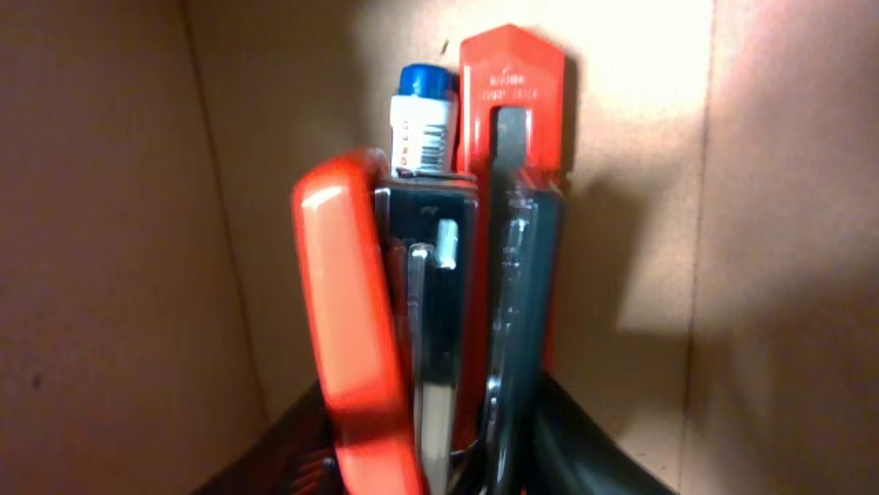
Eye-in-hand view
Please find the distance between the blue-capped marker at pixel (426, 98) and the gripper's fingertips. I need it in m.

0.07 m

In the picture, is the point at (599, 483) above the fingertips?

no

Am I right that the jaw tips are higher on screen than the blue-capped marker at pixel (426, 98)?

no

